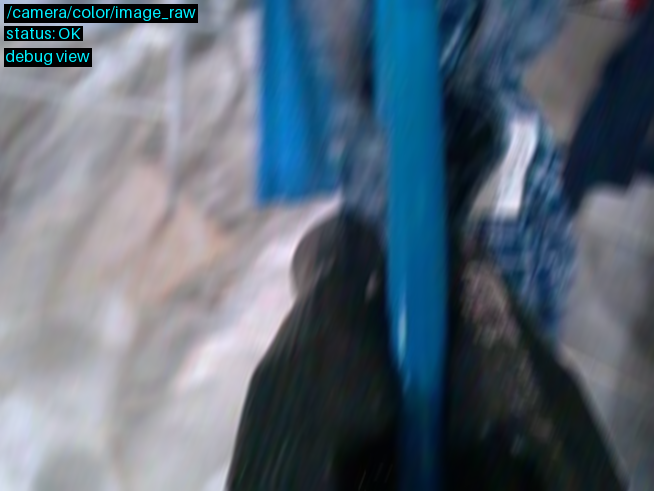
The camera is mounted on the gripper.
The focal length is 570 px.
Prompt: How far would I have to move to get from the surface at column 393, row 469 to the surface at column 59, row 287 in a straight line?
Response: roughly 105.6 cm

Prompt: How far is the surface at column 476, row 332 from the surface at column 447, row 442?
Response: roughly 1.2 cm

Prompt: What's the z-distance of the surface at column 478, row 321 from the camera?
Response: roughly 6.6 cm

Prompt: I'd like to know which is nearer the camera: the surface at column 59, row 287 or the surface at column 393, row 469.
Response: the surface at column 393, row 469

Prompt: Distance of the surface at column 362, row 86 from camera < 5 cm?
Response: no

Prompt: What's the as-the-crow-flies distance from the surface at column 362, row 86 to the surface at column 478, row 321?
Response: roughly 5.0 cm

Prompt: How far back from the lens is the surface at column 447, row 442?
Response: roughly 6.2 cm

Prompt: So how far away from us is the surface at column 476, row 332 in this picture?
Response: roughly 6.4 cm

